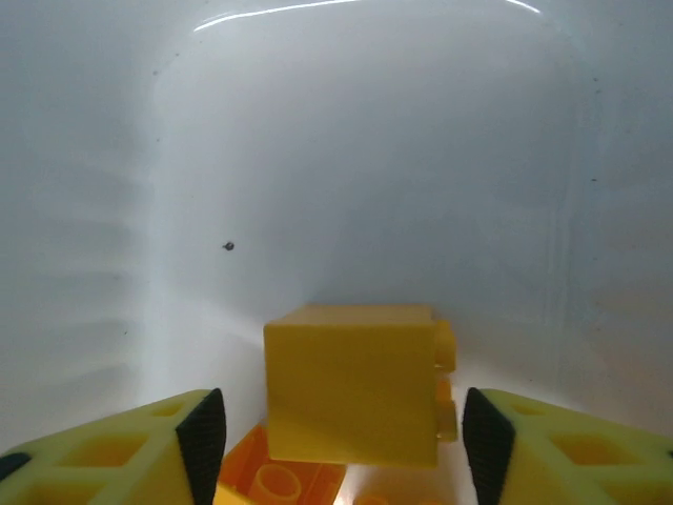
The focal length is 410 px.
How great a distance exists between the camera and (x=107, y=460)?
0.232 feet

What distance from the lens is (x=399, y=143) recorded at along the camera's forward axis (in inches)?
4.68

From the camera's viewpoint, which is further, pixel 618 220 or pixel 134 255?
pixel 134 255

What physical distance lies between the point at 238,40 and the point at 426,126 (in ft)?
0.208

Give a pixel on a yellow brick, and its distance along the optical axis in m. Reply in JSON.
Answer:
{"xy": [352, 384], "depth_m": 0.091}

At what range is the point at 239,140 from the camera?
0.129 metres

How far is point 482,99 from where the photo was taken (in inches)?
4.41

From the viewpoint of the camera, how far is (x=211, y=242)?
0.432ft

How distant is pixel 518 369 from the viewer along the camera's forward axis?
112 mm

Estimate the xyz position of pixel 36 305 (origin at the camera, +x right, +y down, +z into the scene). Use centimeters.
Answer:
(-7.7, 1.2, 10.4)

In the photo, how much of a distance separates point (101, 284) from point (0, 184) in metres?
0.037

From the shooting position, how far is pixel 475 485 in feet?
0.284

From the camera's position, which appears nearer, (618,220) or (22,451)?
(22,451)

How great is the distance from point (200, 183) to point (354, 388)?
0.082 meters

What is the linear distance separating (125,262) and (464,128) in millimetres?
108

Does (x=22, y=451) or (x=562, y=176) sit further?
(x=562, y=176)

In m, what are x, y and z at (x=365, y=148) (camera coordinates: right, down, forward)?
(0.008, -0.032, 0.121)

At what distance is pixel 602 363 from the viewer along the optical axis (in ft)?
0.348
